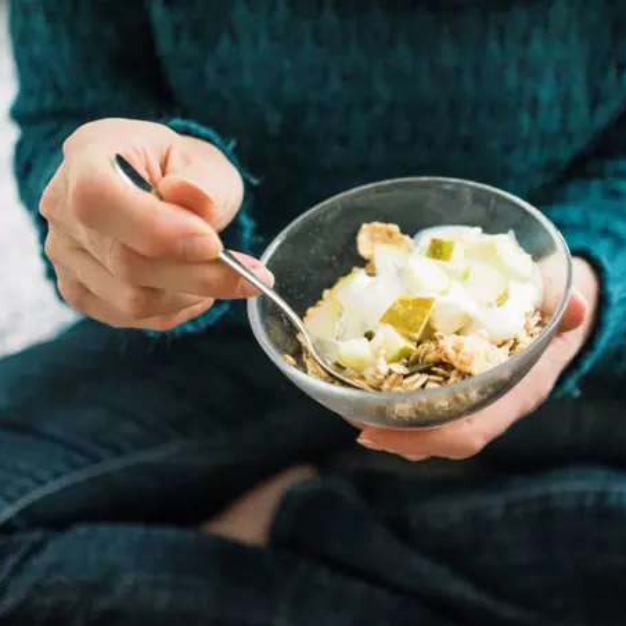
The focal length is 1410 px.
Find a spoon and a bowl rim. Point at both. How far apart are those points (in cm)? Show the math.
Spoon: pixel (231, 261), depth ≈ 54.2 cm
Bowl rim: pixel (421, 392), depth ≈ 53.2 cm
Gap across the image ≈ 8.8 cm
Depth gap = 54.2 - 53.2 = 1.0 cm
Distance = sqrt(gap across the image^2 + depth gap^2) = sqrt(8.8^2 + 1.0^2) = 8.9 cm
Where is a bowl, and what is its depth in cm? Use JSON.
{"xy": [337, 255], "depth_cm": 64.1}
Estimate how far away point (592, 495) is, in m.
0.716
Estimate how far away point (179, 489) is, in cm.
75.7
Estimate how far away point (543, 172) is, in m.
0.744
